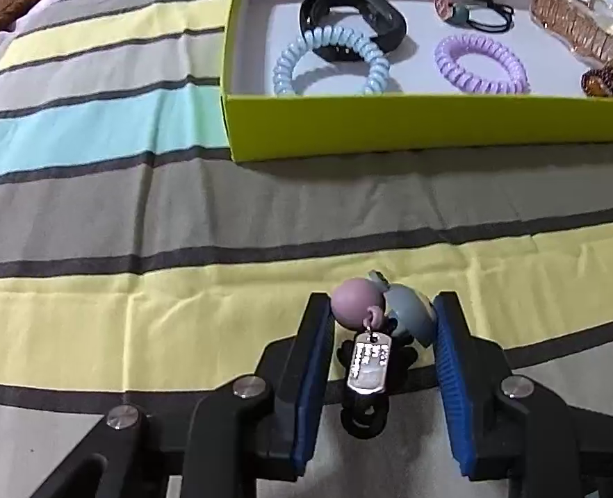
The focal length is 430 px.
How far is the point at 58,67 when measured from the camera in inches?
8.77

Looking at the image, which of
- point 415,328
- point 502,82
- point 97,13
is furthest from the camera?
point 97,13

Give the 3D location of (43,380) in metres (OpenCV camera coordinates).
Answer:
(-0.097, 0.049, 0.129)

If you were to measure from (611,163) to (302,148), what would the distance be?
0.513 feet

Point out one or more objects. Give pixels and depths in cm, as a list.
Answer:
- striped cloth [178, 219]: 16.2 cm
- lime green tray [456, 133]: 16.9 cm
- metal tag [370, 360]: 10.0 cm

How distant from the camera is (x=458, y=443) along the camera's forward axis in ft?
0.247

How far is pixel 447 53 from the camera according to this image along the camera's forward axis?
20.2cm

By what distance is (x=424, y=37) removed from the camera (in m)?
0.223

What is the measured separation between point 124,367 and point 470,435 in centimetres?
11.1

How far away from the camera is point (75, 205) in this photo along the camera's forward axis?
6.55 inches

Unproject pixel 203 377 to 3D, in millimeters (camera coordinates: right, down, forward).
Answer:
(-34, 41, 131)

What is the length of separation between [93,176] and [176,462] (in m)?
0.143

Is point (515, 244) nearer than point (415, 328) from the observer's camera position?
No

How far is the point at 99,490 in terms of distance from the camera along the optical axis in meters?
0.057

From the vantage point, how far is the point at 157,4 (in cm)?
25.5

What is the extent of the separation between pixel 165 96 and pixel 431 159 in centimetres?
13.6

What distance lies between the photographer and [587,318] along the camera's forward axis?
13.5 cm
